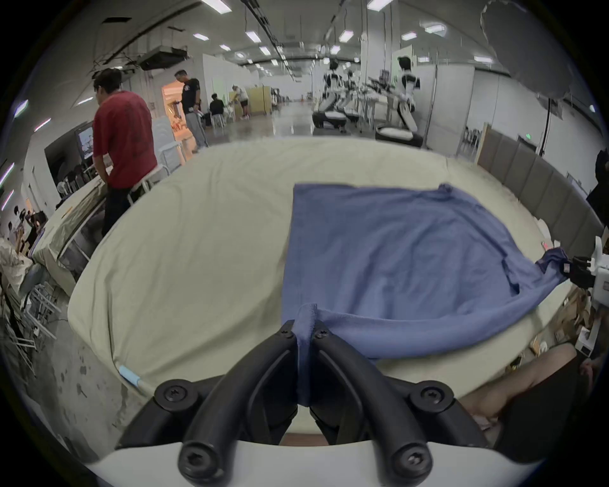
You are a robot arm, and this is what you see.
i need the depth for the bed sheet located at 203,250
30.4 centimetres
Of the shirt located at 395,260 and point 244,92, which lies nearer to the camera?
the shirt located at 395,260
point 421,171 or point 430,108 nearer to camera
point 421,171
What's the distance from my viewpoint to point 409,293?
23.4 centimetres
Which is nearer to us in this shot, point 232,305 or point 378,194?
point 232,305
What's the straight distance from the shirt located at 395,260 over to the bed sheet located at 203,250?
34.2 centimetres
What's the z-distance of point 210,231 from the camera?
34.3 centimetres
